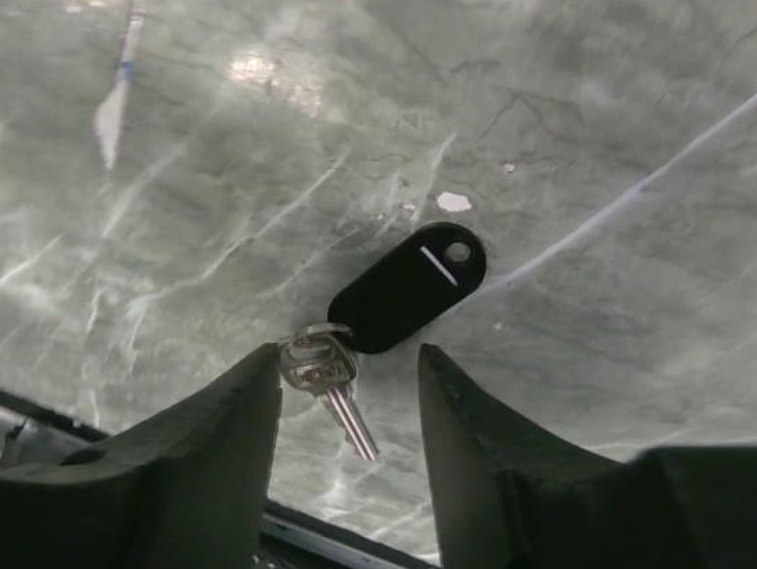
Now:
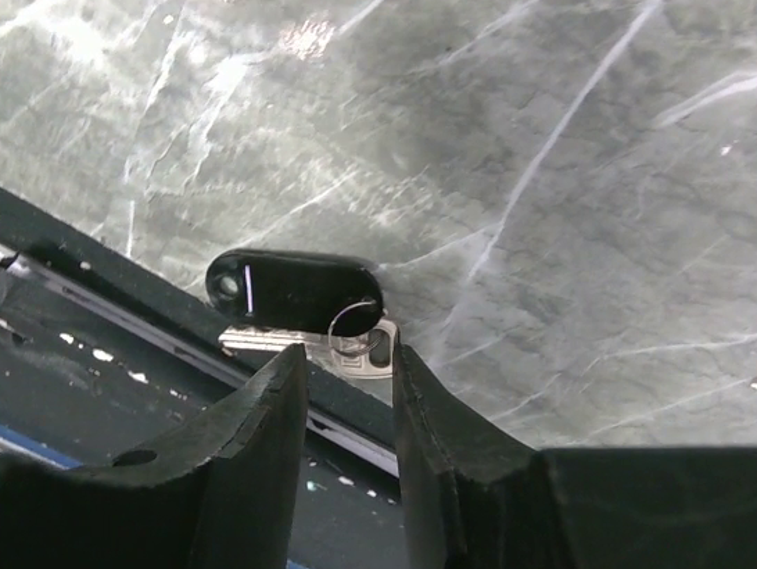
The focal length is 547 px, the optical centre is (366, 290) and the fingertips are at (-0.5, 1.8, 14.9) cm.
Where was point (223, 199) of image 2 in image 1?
[154, 385]
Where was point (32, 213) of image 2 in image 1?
[27, 399]
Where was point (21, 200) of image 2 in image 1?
[16, 393]
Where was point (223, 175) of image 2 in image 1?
[150, 370]
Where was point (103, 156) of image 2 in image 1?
[65, 364]
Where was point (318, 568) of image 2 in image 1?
out of view
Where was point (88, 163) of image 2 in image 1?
[56, 368]
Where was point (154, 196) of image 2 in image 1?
[106, 386]
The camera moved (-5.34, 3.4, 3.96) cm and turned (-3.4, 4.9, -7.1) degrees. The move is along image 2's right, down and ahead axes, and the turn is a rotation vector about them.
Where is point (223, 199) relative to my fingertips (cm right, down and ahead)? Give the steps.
Match in image 1: (154, 385)
Lens distortion: small
Corrected for the turn = (154, 385) rotated by (3.4, -4.9, 7.1) degrees = (91, 324)
Shift in x = 91 − 223 = -132 px
Pixels from centre = 91 − 366 = -275 px
Depth = (focal length × move right − pixels from centre × move ahead) ÷ shift = (547 × (-5.34) − (-275) × 3.96) ÷ (-132) = (-2920.98 − (-1089)) ÷ (-132) = -1831.98 ÷ (-132) = 13.9 cm
Right of the camera = (x − centre x) × depth ÷ focal length = (223 − 366) × 13.9 ÷ 547 = -3.6 cm
Down from the camera = (y − centre y) × depth ÷ focal length = (199 − 290) × 13.9 ÷ 547 = -2.3 cm
Offset = (right, down, depth) − fingertips = (-3.6, -2.3, 13.9) − (-0.5, 1.8, 14.9) = (-3.1, -4.1, -1.0) cm
Would closing now pinch that exact spot? no
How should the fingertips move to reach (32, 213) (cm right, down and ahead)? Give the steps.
Match in image 1: (27, 399)
Lens distortion: small
Corrected for the turn = (27, 399) rotated by (3.4, -4.9, 7.1) degrees = (-48, 323)
Shift in y = 323 − 213 = 110 px
Pixels from centre = 323 − 290 = 33 px
Depth = (focal length × move down − pixels from centre × move ahead) ÷ shift = (547 × 3.4 − 33 × 3.96) ÷ 110 = (1859.8 − 130.68) ÷ 110 = 1729.12 ÷ 110 = 15.7 cm
Right of the camera = (x − centre x) × depth ÷ focal length = (32 − 366) × 15.7 ÷ 547 = -9.6 cm
Down from the camera = (y − centre y) × depth ÷ focal length = (213 − 290) × 15.7 ÷ 547 = -2.2 cm
Offset = (right, down, depth) − fingertips = (-9.6, -2.2, 15.7) − (-0.5, 1.8, 14.9) = (-9.1, -4.0, 0.8) cm
Would closing now pinch that exact spot? no
